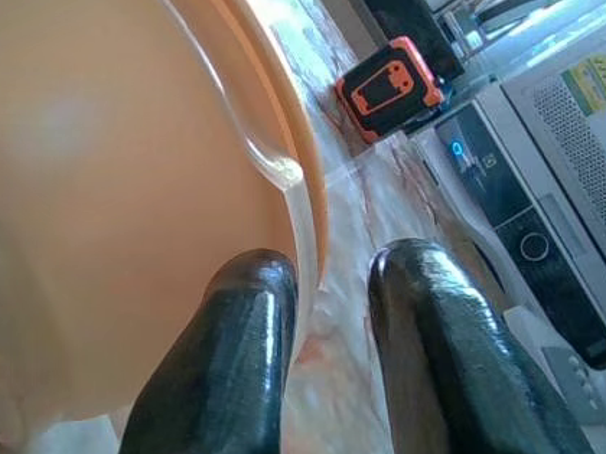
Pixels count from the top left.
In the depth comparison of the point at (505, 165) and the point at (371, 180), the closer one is the point at (371, 180).
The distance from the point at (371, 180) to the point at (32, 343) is 49 centimetres.
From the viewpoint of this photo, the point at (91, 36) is 11 centimetres away.
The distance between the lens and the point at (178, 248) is 12 centimetres.
